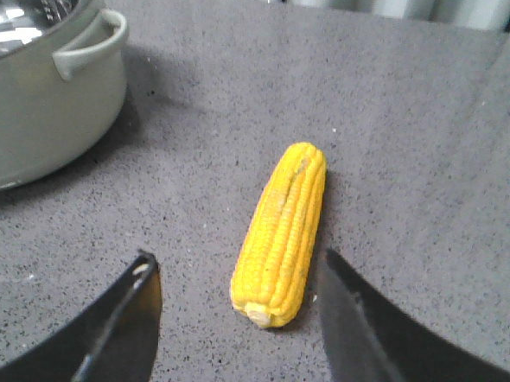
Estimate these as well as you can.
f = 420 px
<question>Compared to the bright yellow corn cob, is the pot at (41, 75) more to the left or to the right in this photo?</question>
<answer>left</answer>
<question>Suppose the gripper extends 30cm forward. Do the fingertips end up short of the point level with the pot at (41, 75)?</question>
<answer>No</answer>
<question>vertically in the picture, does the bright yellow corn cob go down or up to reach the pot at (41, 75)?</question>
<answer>up</answer>
